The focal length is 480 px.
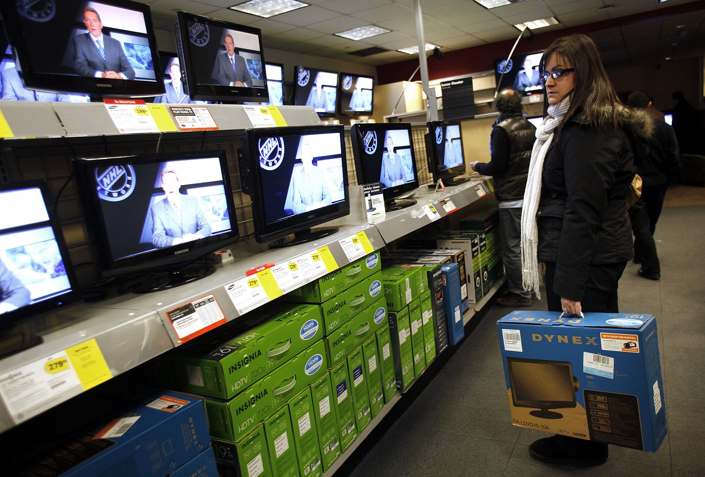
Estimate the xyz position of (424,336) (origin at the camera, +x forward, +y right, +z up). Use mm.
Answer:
(2375, 355, -484)

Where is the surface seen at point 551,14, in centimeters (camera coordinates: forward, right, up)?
(799, 333, 373)

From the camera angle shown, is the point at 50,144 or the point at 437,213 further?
the point at 437,213

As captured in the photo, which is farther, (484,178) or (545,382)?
(484,178)

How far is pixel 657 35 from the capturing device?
1010 centimetres

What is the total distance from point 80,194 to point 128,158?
0.52 feet

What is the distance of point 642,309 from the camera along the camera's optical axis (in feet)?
10.7

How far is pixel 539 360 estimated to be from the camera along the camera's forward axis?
1.67m

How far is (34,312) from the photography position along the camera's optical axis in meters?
1.06

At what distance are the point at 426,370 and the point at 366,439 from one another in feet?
2.16

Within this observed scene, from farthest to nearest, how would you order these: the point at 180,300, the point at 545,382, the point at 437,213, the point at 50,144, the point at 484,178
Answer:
the point at 484,178 > the point at 437,213 > the point at 545,382 > the point at 50,144 > the point at 180,300

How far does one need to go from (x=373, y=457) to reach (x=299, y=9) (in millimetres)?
5836

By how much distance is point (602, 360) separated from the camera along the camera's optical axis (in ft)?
5.09

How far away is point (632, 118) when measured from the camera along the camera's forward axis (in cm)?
159

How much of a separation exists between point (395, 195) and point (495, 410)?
4.14 ft

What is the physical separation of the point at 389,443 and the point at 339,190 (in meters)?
1.14

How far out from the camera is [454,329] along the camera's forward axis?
267 centimetres

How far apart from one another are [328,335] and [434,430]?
34.1 inches

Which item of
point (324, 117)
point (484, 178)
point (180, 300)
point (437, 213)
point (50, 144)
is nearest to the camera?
point (180, 300)

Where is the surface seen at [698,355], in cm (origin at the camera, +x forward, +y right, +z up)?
(254, 183, -62)

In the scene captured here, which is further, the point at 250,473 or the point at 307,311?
the point at 307,311

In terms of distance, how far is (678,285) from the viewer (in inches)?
144

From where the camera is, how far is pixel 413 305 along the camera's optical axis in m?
2.27
